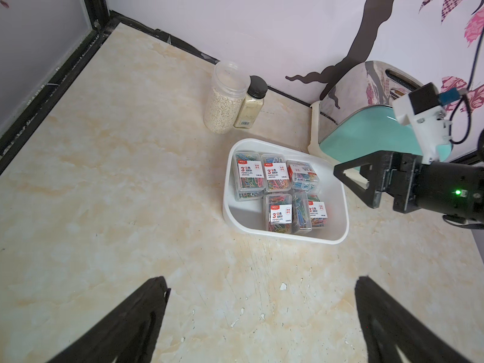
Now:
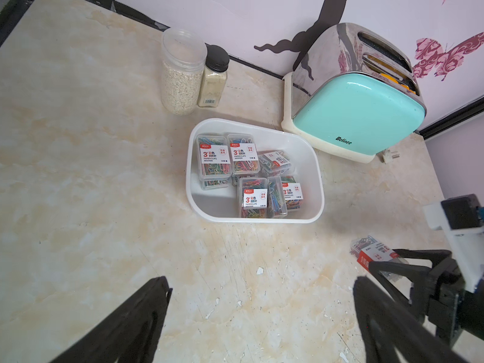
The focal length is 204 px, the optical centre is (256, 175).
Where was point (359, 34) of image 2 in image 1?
[387, 71]
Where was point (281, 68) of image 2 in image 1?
[309, 96]
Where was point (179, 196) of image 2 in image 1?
[213, 206]
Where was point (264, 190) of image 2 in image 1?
[289, 206]
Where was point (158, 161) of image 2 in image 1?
[197, 173]
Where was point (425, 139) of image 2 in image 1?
hidden
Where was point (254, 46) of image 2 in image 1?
[286, 77]
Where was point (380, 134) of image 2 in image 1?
hidden
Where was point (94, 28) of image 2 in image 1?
[153, 57]
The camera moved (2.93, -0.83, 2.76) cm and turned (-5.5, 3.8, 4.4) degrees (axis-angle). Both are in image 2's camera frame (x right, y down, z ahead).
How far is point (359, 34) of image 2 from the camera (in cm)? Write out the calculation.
In image 1: (387, 71)
Lens distortion: small, but non-square pixels can throw off triangulation
Depth ≈ 39.6 cm
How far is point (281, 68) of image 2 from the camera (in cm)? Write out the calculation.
In image 1: (309, 96)
Lens distortion: small, but non-square pixels can throw off triangulation
Depth ≈ 56.2 cm
